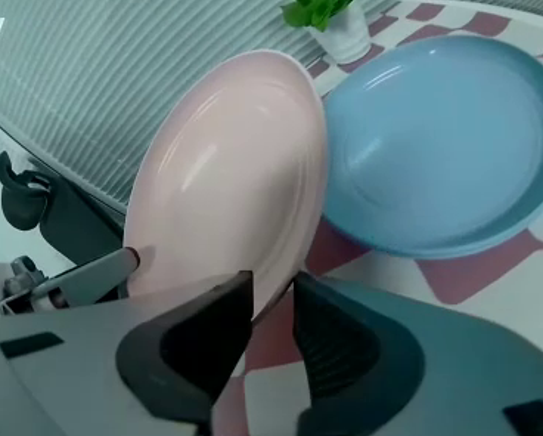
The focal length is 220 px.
In this photo, of pixel column 344, row 116 and the blue plate located at column 446, row 139, the more distant one is pixel column 344, row 116.
In this photo, of pixel column 471, row 148 and pixel column 154, row 117, the more distant one is pixel column 154, row 117.
In this photo, of pixel column 132, row 8 and pixel column 405, row 260, the more distant one is pixel column 132, row 8.
In this photo, of pixel column 173, row 194 and pixel column 115, row 154, the more distant one is pixel column 115, row 154.
